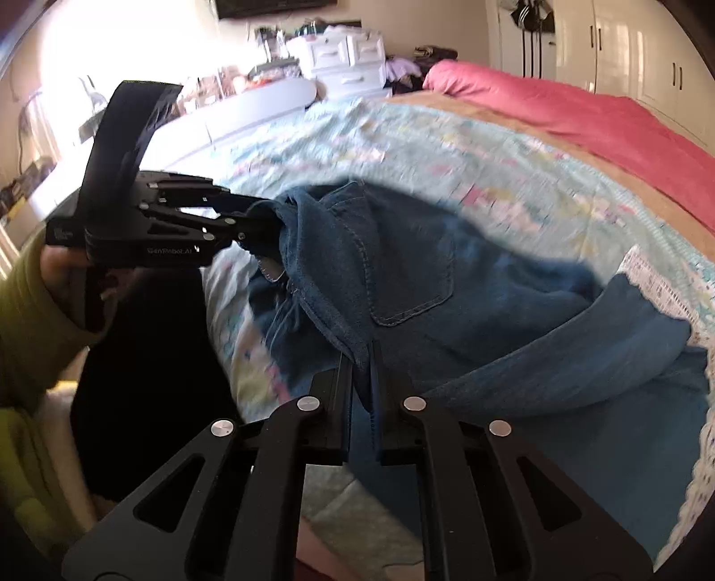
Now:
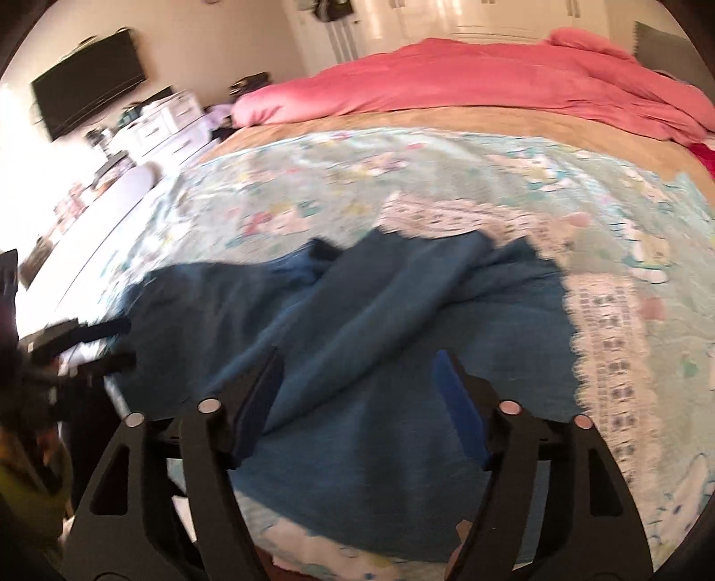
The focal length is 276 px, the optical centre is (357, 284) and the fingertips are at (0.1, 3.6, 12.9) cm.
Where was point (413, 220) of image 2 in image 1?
[646, 282]
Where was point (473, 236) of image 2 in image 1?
[686, 324]
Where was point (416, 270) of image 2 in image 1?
[654, 331]
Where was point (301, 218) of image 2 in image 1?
[530, 221]
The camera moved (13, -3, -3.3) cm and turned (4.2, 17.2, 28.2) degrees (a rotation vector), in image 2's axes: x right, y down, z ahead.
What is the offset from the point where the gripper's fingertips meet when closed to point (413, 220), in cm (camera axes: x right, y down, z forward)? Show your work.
Match in image 1: (646, 282)
Lens distortion: too large to triangulate
Depth by eye ≈ 27.8 cm
Right of the camera ≈ 5.9 cm
Down from the camera ≈ -6.6 cm
Offset = (right, down, depth) − fingertips = (5.9, -6.6, 27.8) − (0.1, 3.6, 12.9) = (5.8, -10.2, 14.9) cm
Between the fingers? no
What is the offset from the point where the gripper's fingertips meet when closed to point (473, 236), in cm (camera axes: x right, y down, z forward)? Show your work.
Match in image 1: (686, 324)
Lens distortion: too large to triangulate
Depth by eye ≈ 21.9 cm
Right of the camera ≈ 10.0 cm
Down from the camera ≈ -4.1 cm
Offset = (right, down, depth) − fingertips = (10.0, -4.1, 21.9) − (0.1, 3.6, 12.9) = (9.9, -7.7, 9.0) cm
Between the fingers? no
